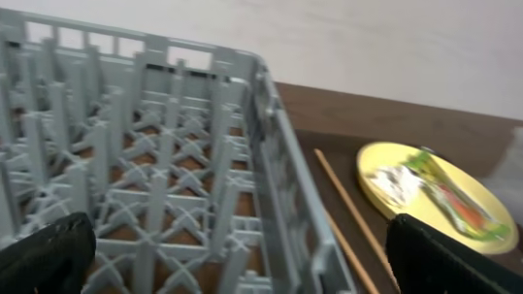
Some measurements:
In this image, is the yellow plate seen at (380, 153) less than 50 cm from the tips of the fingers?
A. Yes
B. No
A
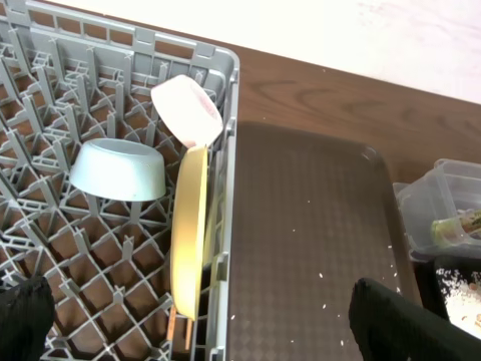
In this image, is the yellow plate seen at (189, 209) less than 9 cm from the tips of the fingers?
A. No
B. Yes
A
